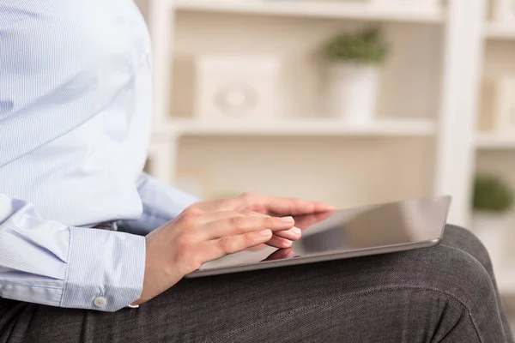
Q: does the tablet sit further than 56 centimeters away from the lens
[a] No [b] Yes
A: b
Q: Say the depth of the sleeve cuff at pixel column 103, row 269.
[a] 179.4 centimeters [b] 106.5 centimeters
A: b
Q: Would you say point column 433, row 279 lies more than 70 centimeters from where the camera is?
[a] No [b] Yes
A: b
Q: Between point column 433, row 279 and the sleeve cuff at pixel column 103, row 269, how far is it?
[a] 63.7 centimeters [b] 31.2 centimeters [c] 44.6 centimeters
A: b
